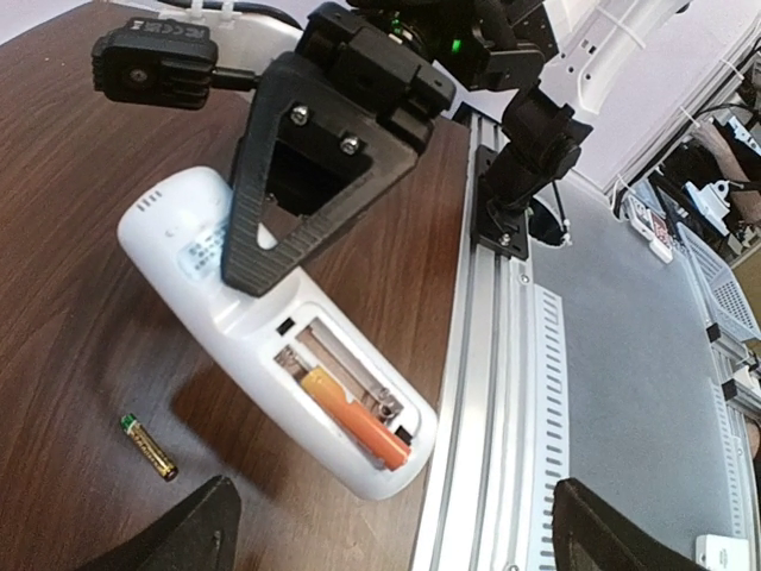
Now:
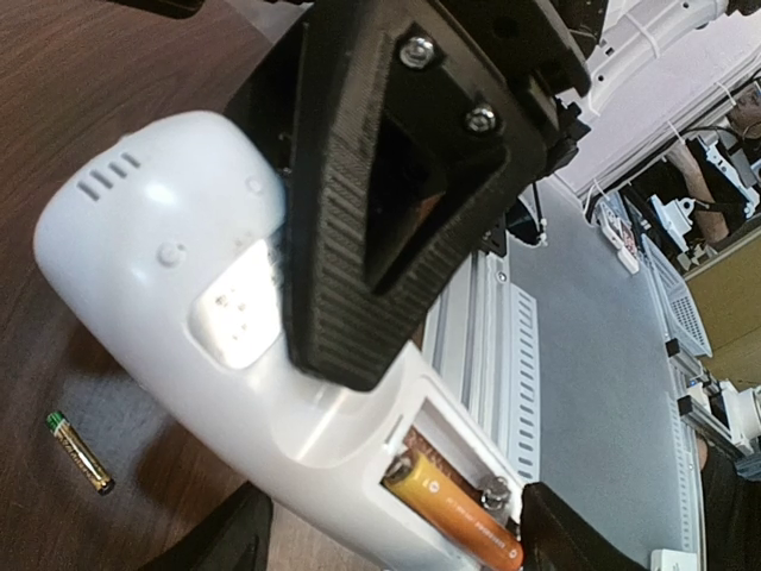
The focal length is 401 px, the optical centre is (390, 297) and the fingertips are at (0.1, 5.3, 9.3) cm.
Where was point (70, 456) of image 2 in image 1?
[140, 450]
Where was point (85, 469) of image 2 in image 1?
[152, 459]
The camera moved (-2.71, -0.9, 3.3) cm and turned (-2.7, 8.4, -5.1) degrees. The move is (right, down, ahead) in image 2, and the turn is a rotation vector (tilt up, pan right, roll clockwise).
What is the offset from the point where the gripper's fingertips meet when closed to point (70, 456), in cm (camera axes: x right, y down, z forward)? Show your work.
Same point in image 1: (140, 450)
Lens distortion: too large to triangulate
Depth by eye: about 13.6 cm
Right of the camera: about -15.0 cm
Down from the camera: about 7.4 cm
From the fingertips = (right, down, depth) - fingertips = (-15.0, 7.4, 13.6) - (0.1, 5.3, 9.3) = (-15.1, 2.1, 4.3) cm
Between the fingers? no
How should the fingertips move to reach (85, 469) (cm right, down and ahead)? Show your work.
Same point in image 1: (152, 459)
Lens distortion: too large to triangulate
Depth by eye: about 13.3 cm
Right of the camera: about -13.8 cm
Down from the camera: about 7.7 cm
From the fingertips = (right, down, depth) - fingertips = (-13.8, 7.7, 13.3) - (0.1, 5.3, 9.3) = (-13.9, 2.4, 4.0) cm
Between the fingers? no
